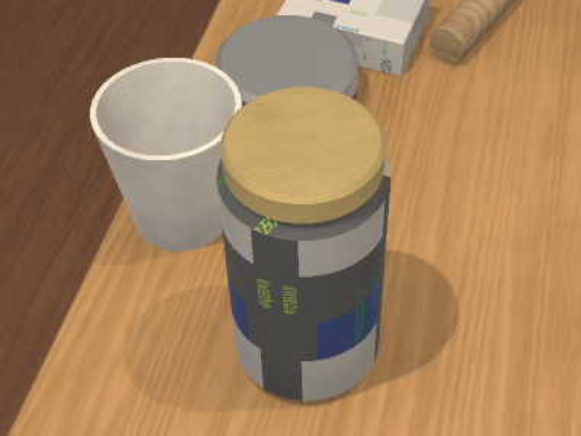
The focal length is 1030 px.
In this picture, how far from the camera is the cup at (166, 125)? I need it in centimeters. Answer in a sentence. From the lens, the cup at (166, 125) is about 56.0 cm away.
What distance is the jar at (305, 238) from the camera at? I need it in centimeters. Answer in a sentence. From the viewpoint of this photo, the jar at (305, 238) is 39.8 cm away.
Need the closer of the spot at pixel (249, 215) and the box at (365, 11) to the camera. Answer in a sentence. Comparing the spot at pixel (249, 215) and the box at (365, 11), the smaller distance from the camera belongs to the spot at pixel (249, 215).
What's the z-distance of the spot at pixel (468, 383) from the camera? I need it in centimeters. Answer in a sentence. The spot at pixel (468, 383) lies at roughly 49.7 cm from the camera.
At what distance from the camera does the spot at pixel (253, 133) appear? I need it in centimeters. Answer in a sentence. As far as I can tell, the spot at pixel (253, 133) is 40.9 cm from the camera.
